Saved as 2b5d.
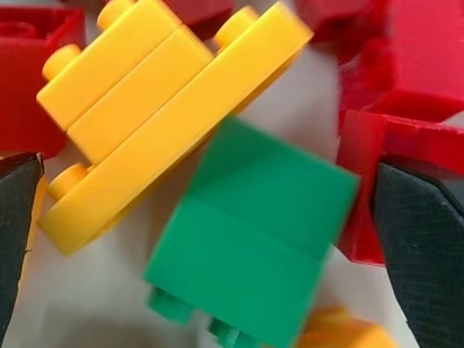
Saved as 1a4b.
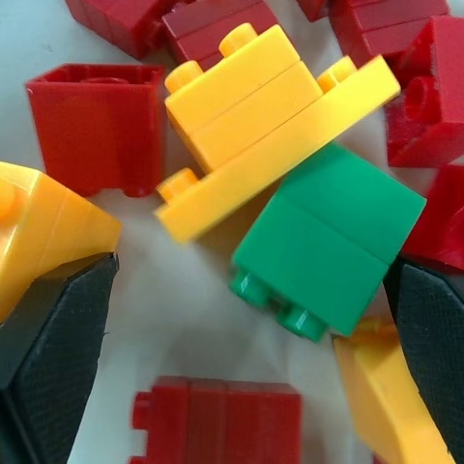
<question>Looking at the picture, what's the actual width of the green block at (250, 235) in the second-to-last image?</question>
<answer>3.2 centimeters, roughly.</answer>
